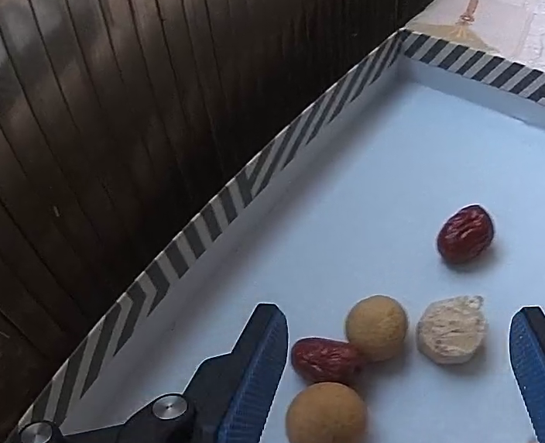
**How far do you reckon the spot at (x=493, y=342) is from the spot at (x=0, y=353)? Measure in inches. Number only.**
10.7

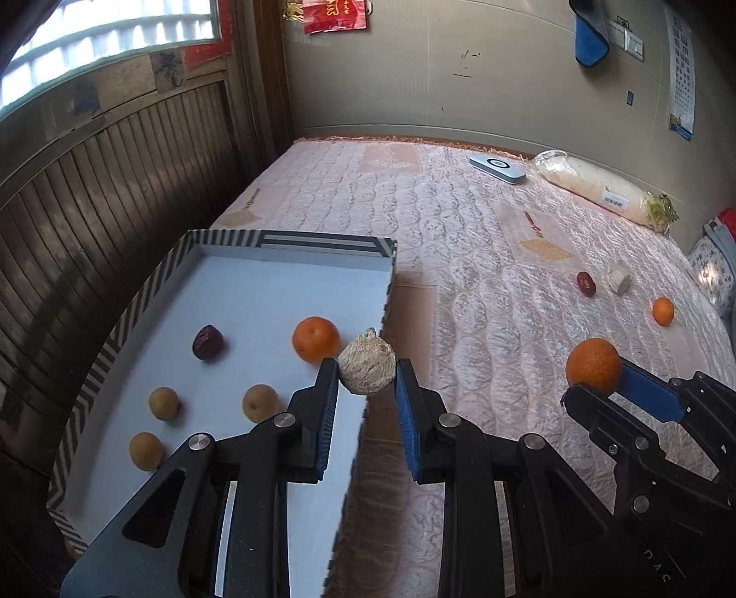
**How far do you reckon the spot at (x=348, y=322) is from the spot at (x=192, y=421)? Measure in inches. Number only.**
5.5

